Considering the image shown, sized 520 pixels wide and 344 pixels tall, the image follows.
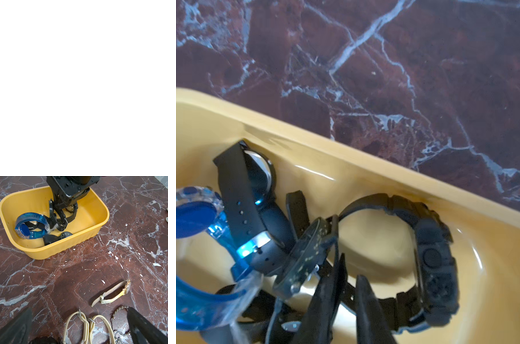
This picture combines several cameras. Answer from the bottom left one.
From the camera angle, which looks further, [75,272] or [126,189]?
[126,189]

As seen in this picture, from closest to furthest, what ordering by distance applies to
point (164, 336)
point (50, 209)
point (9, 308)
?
point (164, 336)
point (9, 308)
point (50, 209)

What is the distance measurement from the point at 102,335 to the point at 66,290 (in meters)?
0.116

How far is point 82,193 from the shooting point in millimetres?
179

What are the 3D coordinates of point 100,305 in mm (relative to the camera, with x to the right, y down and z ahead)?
(37, 99, 221)

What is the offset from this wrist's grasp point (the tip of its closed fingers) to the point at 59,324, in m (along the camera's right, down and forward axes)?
(-0.047, 0.073, 0.095)

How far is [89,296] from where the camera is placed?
0.224 m

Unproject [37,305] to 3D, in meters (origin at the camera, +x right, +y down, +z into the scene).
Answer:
(-0.099, 0.090, 0.194)

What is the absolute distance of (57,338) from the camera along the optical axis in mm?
181

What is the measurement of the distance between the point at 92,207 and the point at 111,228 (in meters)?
0.091

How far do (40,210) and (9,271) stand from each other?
183 mm

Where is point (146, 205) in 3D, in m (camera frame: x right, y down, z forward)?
(0.276, -0.228, 0.426)

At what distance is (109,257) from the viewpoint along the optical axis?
278 millimetres

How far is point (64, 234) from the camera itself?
26.0 cm

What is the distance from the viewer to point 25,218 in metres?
0.191

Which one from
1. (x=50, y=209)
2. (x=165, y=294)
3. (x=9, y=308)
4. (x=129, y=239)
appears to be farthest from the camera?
(x=129, y=239)

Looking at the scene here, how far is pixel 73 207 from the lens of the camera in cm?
27.4

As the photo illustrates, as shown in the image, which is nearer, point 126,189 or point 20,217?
point 20,217

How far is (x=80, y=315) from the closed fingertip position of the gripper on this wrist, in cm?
10.7

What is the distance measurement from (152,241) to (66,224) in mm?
303

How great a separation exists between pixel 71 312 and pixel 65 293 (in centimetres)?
3.9

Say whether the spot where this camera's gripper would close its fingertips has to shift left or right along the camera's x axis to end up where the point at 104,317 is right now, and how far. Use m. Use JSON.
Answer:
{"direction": "right", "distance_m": 0.047}

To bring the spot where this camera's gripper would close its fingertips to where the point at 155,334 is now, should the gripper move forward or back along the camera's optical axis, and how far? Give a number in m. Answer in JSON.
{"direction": "back", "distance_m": 0.031}

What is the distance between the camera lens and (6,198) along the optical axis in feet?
0.673

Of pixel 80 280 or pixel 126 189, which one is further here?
pixel 126 189

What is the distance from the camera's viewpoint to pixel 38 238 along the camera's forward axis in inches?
9.88

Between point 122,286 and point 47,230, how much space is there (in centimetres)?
23.7
